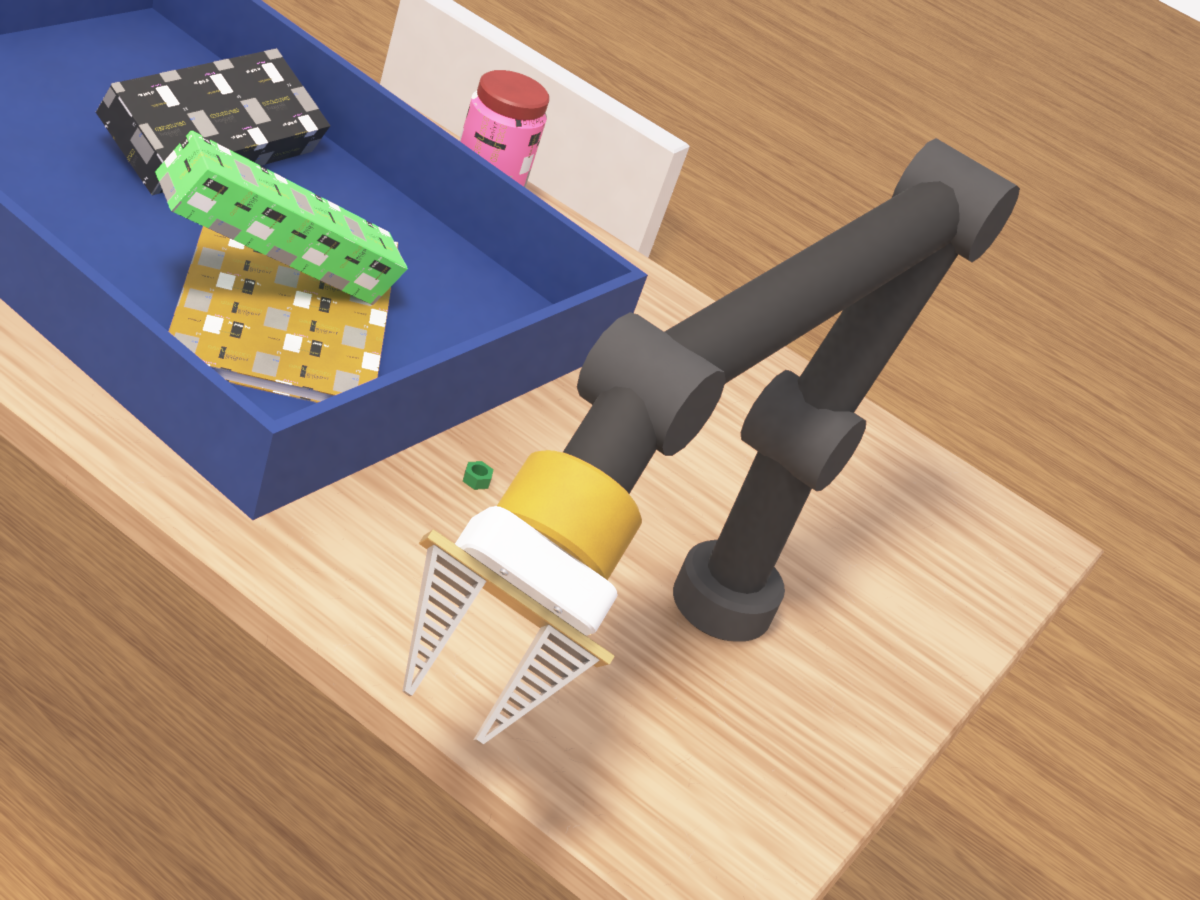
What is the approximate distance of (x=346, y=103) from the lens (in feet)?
5.006

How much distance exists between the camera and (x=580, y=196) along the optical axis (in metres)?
3.029

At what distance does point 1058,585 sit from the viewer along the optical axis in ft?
4.460

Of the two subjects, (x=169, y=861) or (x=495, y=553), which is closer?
(x=495, y=553)

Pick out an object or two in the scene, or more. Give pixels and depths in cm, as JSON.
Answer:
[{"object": "box", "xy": [214, 107], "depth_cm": 143.6}, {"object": "book", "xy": [275, 323], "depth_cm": 129.8}]

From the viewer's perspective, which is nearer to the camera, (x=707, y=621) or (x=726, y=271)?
(x=707, y=621)

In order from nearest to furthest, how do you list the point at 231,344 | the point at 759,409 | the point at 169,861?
the point at 759,409
the point at 231,344
the point at 169,861

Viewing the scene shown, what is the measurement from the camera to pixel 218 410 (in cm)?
113.0

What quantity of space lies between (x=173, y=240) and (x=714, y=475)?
460mm

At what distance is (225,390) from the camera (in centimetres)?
112.2

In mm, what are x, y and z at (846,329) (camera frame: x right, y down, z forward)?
(155, -76, 1098)

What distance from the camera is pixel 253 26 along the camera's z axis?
1567mm

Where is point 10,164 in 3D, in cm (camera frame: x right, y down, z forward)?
(-46.5, -22.5, 137.6)

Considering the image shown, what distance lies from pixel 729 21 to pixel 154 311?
312.3 centimetres

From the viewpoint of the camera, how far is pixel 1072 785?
2.429 meters

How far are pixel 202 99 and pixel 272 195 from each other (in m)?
0.237

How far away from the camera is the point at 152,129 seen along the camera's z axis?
1386mm

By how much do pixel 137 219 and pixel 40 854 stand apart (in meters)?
0.816
